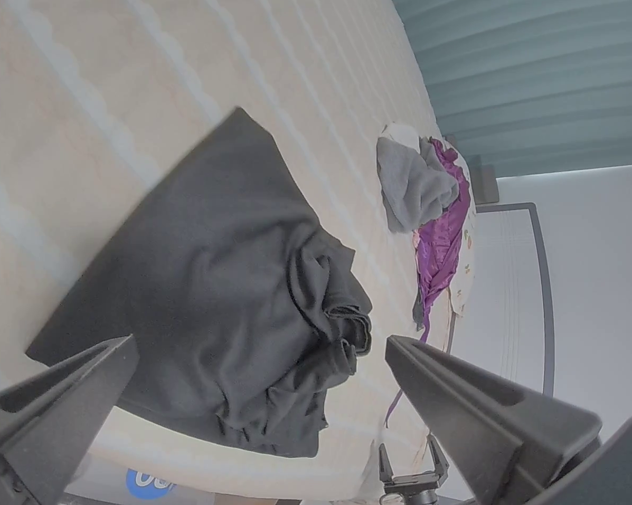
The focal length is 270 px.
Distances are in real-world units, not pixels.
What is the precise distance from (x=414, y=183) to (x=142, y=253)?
1.464 feet

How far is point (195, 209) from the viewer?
0.158 metres

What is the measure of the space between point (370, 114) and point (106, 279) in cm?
47.1

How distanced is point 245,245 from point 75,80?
15.5 centimetres

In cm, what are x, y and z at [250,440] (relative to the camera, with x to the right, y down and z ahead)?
(-4.7, 15.6, 20.0)

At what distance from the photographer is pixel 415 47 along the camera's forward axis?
47.26 inches

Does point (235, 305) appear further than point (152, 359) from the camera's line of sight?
Yes

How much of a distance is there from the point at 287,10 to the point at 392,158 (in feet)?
0.957

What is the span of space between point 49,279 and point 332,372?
20.7 centimetres

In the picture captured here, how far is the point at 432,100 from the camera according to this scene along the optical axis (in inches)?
55.80

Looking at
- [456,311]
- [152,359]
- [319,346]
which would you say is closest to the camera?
[152,359]

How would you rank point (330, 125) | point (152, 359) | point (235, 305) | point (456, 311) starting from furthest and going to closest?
1. point (456, 311)
2. point (330, 125)
3. point (235, 305)
4. point (152, 359)

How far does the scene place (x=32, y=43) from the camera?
6.9 centimetres

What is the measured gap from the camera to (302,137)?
27.7 cm

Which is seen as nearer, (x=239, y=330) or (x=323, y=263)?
(x=239, y=330)

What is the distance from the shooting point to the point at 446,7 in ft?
3.207

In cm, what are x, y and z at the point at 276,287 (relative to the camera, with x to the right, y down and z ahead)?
(-3.2, 2.9, 22.2)

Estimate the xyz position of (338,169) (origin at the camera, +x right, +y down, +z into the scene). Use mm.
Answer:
(31, -105, 342)

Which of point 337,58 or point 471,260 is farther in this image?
point 471,260

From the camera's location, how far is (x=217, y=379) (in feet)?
0.563

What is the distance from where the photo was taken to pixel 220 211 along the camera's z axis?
0.175m

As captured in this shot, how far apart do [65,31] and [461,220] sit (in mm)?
755

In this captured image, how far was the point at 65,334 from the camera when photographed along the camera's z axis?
0.098 m
